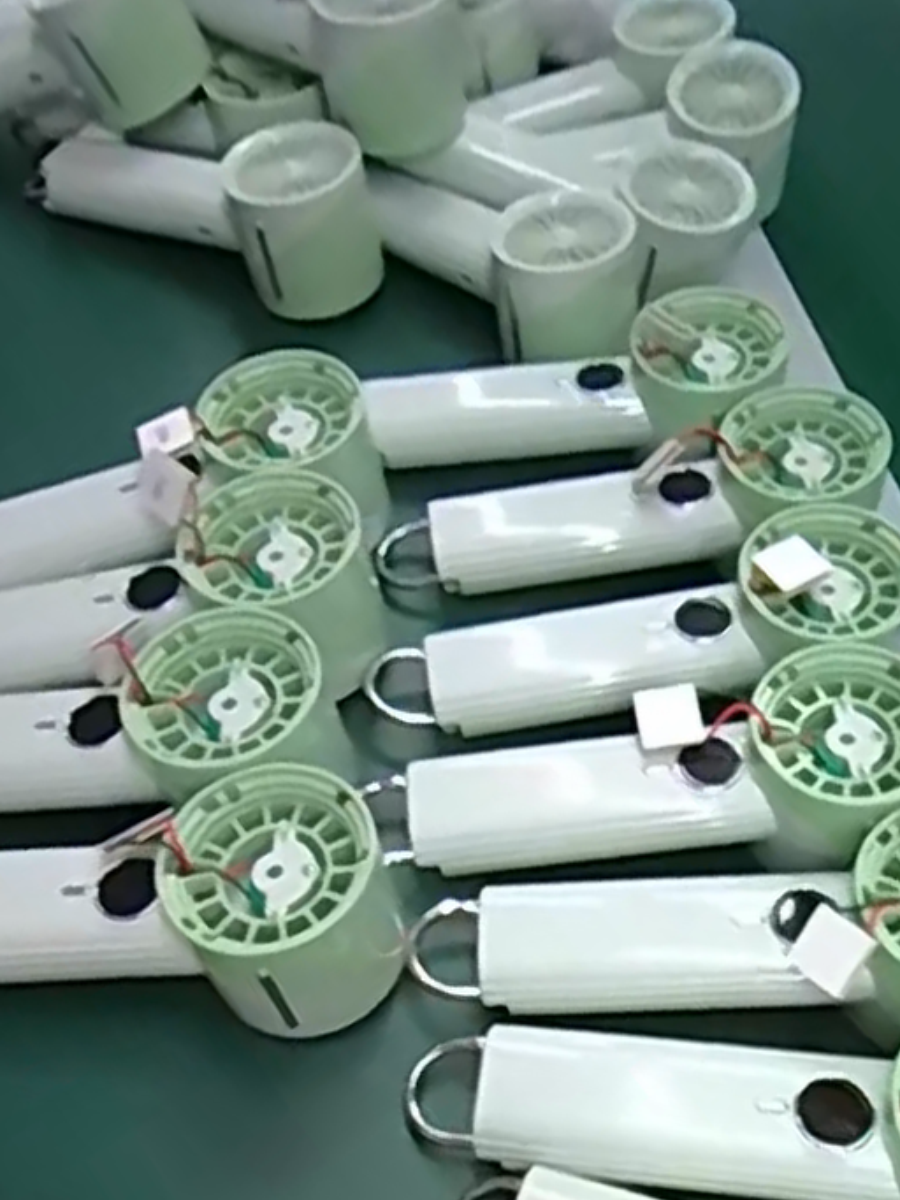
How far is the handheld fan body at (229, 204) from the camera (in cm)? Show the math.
Edges: (43, 206), (367, 186)
Real size ≈ 16.1 cm
Size in the image = √((367 - 43)² + (206 - 186)²) = 325 px
Focal length ≈ 1230 px
Depth = focal length × real size / size in the image = 1230 × 16.1 / 325 = 60.9 cm
